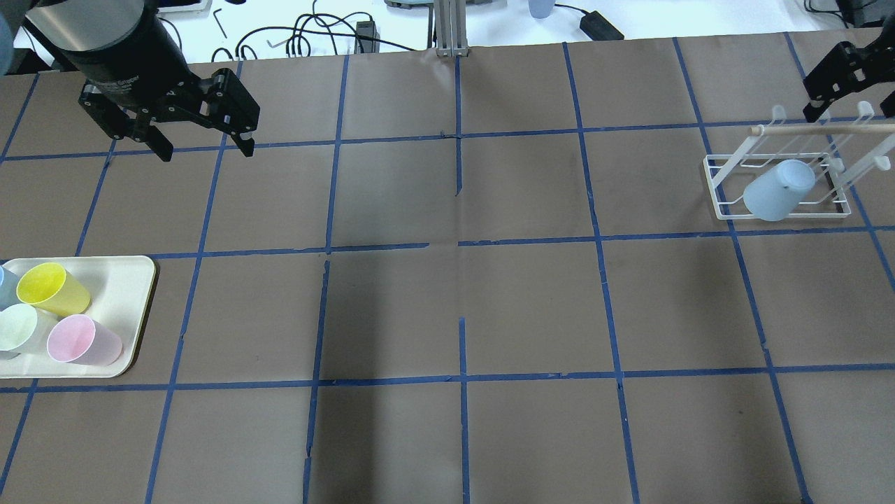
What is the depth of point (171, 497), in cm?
73.8
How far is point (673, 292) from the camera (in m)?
0.828
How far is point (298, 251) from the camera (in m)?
0.897
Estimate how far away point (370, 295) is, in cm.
85.4
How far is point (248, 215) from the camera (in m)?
0.938
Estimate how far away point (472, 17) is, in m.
1.228
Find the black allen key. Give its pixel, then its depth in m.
(214, 14), 1.288 m
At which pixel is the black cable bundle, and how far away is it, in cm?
(308, 24), 123.1 cm
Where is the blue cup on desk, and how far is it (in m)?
(540, 9), 1.187 m
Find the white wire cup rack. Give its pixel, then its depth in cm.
(793, 170), 72.9 cm
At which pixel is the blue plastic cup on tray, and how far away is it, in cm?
(9, 297), 81.9 cm
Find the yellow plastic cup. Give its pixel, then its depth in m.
(48, 286), 0.843 m
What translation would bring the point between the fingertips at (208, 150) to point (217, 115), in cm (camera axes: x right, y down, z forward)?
3.9, -2.0, -6.2
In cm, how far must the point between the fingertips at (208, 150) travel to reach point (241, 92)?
10.5
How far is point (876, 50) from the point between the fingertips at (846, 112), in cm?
10.7
